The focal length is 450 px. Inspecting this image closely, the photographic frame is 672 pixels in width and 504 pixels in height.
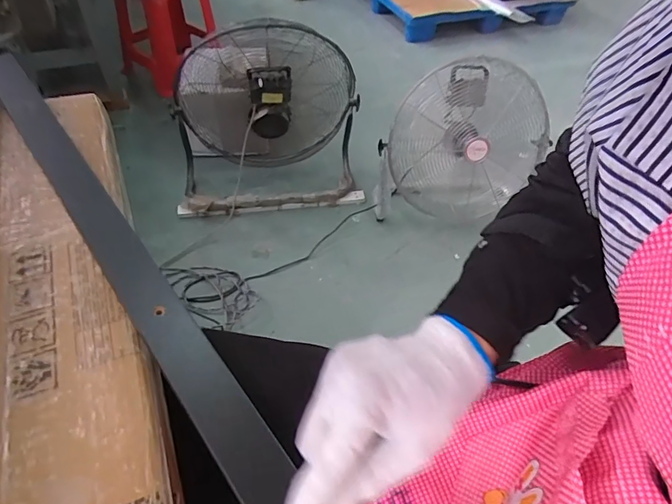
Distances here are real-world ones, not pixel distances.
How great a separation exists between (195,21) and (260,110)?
0.890 meters

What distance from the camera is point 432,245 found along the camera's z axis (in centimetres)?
145.1

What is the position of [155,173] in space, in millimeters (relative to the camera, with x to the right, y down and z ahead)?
(-606, -264, 1518)

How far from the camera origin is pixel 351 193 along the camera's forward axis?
1691 millimetres

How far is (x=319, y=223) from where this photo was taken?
155.7cm

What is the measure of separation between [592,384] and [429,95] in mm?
1209

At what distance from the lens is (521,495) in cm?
29.4

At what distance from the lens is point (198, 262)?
4.501 feet

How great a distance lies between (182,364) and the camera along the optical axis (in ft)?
1.148

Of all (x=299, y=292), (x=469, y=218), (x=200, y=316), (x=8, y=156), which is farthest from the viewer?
(x=469, y=218)

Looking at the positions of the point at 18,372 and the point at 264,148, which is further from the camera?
the point at 264,148

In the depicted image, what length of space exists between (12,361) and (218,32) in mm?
1150

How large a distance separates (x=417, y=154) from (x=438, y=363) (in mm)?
1248

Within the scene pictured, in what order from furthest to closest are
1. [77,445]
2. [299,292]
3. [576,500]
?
[299,292] → [77,445] → [576,500]

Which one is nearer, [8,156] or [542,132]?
[8,156]

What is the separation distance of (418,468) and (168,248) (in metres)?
1.391

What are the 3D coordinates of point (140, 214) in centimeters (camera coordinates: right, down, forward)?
(-63.8, -12.2, 147.8)

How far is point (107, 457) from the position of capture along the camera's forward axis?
0.281 meters

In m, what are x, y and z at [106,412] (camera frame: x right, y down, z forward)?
(-0.151, 0.105, 0.298)

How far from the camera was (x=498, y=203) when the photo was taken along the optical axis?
5.124ft

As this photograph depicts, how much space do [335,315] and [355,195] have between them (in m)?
0.575

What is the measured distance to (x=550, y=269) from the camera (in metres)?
0.317

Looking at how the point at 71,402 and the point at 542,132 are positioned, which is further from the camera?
the point at 542,132
